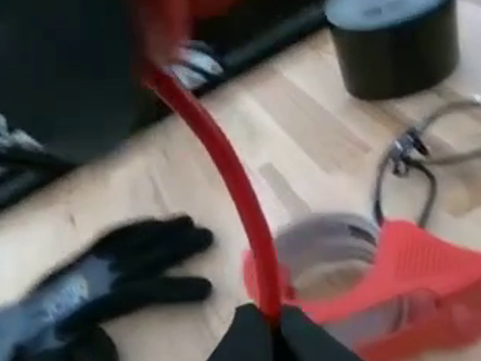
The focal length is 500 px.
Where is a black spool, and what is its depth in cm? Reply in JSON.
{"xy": [390, 11], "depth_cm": 40.1}
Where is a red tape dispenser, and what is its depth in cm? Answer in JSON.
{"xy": [418, 307], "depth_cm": 25.0}
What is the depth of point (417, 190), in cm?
36.1
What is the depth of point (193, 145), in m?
0.52
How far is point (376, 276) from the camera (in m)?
0.26
